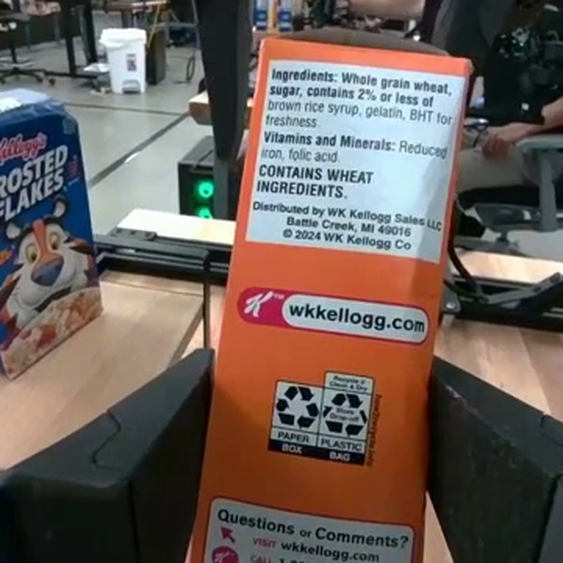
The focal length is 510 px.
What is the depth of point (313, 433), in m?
0.089
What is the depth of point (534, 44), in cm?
143.3
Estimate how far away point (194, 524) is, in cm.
8.9
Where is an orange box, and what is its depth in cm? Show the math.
Position in the image: (316, 459)
Edges: (225, 299), (435, 319)
Size in the image = √((435 − 225)² + (319 − 299)²) = 211 px
Actual size ≈ 3.8 cm
Depth = focal length × actual size ÷ size in the image = 510 × 3.8 ÷ 211 = 9.2 cm
